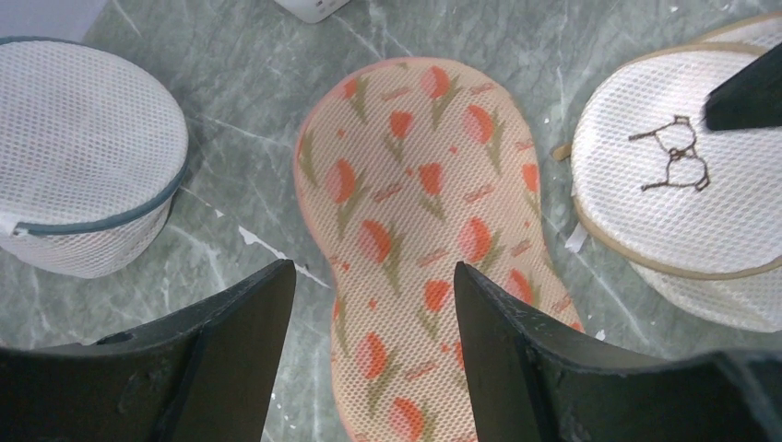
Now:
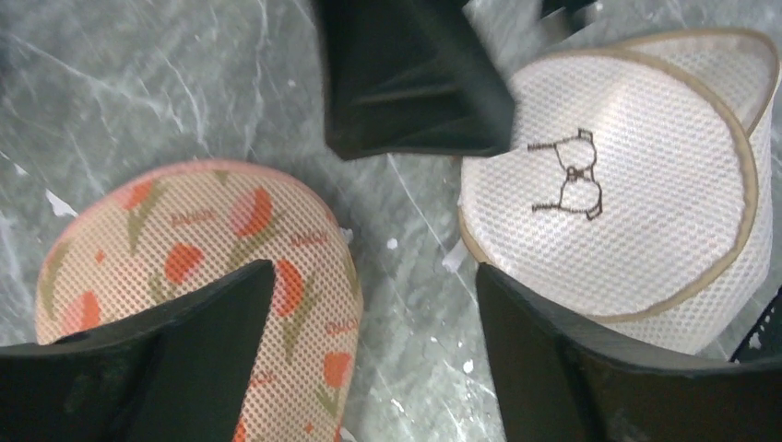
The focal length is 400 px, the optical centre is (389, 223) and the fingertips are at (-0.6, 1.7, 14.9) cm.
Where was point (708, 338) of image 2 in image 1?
out of view
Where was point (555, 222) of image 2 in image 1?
[666, 197]
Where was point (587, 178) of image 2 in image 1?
[690, 155]
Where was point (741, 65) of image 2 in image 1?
out of view
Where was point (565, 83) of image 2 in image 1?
[654, 79]
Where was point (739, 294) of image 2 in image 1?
out of view
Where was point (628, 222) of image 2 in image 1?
[737, 188]
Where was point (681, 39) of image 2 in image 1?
[760, 22]
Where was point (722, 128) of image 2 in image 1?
out of view
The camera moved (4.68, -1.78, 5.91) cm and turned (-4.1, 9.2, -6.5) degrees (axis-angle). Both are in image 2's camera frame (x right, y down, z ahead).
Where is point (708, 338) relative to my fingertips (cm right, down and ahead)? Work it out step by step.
Match in image 1: out of view, so can't triangulate
Depth ≈ 23.9 cm
Right of the camera ≈ 19.4 cm
Down from the camera ≈ 7.0 cm
Offset = (right, down, depth) - fingertips = (19.4, 7.0, 23.9) - (-0.6, 1.7, 14.9) = (20.0, 5.3, 9.0) cm
Is that point where the fingertips would close? no
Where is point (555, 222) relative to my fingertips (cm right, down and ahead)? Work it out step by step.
Match in image 1: (666, 197)
Lens distortion: small, but there's too little parallax to triangulate reliably
Depth ≈ 23.1 cm
Right of the camera = (x - centre x) * depth / focal length = (555 - 389) * 23.1 / 400 = 9.6 cm
Down from the camera = (y - centre y) * depth / focal length = (222 - 223) * 23.1 / 400 = -0.1 cm
Offset = (right, down, depth) - fingertips = (9.6, -0.1, 23.1) - (-0.6, 1.7, 14.9) = (10.2, -1.8, 8.2) cm
Is that point where the fingertips would close? no
